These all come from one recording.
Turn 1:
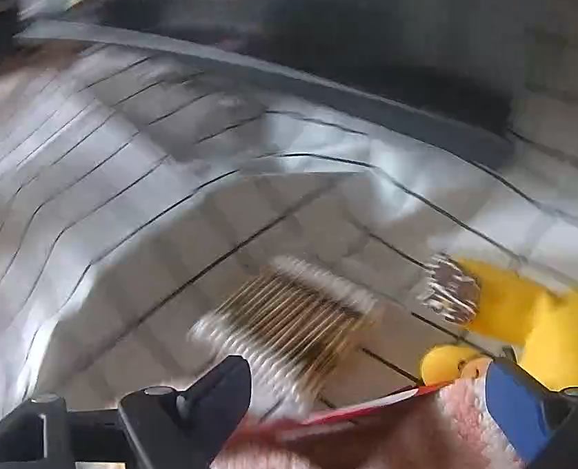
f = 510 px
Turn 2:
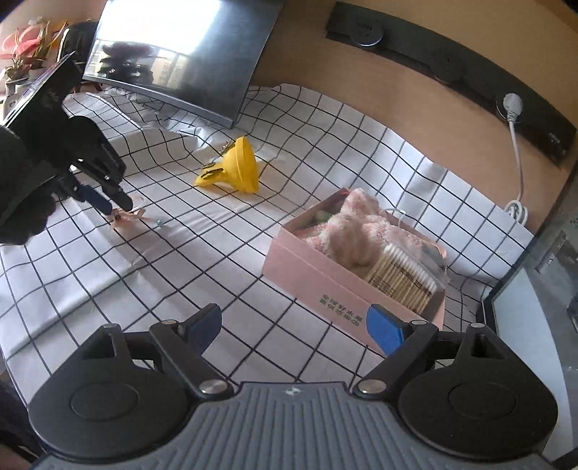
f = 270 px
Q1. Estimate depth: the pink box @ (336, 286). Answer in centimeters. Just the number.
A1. 26.9

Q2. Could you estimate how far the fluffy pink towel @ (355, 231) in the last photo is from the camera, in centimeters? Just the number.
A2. 29.7

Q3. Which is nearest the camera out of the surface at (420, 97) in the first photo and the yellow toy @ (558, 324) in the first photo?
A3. yellow toy @ (558, 324) in the first photo

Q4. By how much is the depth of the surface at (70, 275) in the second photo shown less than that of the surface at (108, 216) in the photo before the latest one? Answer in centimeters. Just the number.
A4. 12.1

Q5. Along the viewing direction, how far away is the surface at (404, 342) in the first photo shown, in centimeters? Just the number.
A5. 27.0

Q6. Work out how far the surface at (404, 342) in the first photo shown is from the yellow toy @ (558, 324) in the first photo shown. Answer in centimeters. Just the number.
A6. 10.5

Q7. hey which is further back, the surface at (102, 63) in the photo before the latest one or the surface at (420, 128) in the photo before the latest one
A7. surface at (102, 63) in the photo before the latest one

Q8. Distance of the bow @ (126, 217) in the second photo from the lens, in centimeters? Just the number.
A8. 29.8

